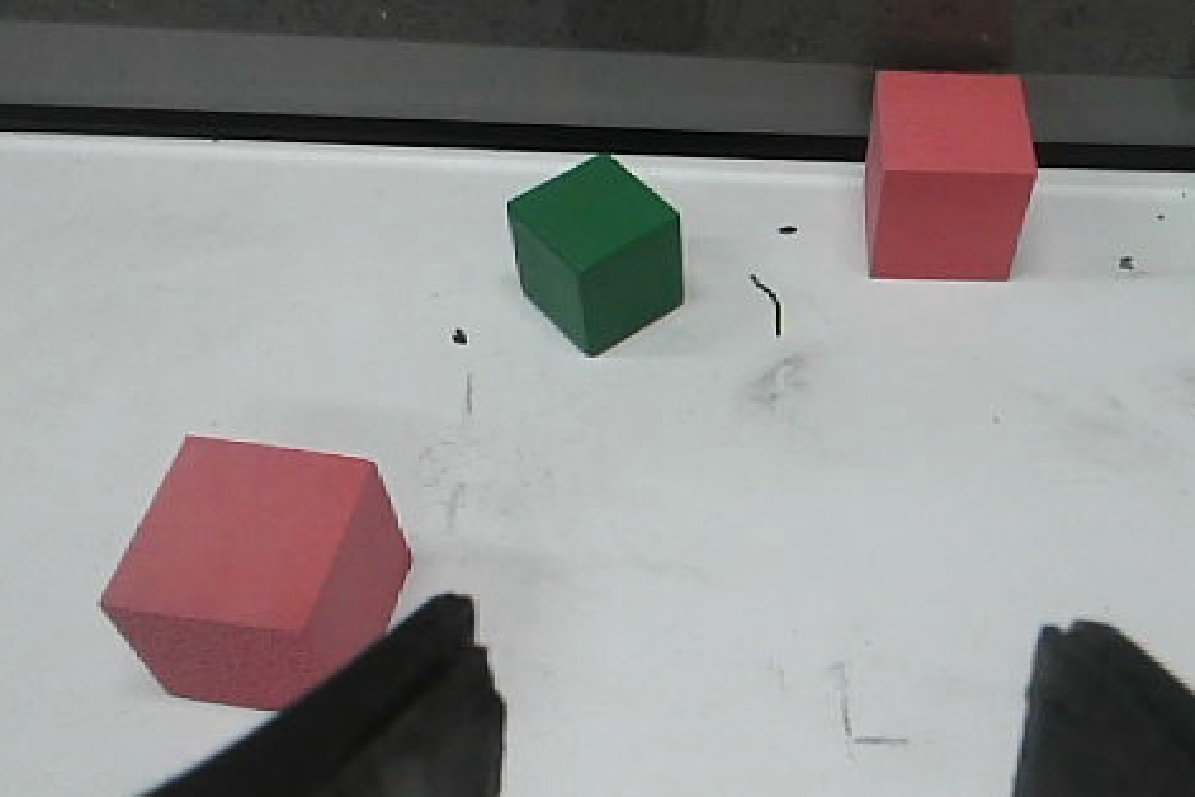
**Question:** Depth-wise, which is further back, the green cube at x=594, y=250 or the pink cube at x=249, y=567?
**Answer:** the green cube

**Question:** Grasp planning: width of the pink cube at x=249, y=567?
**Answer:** approx. 0.080m

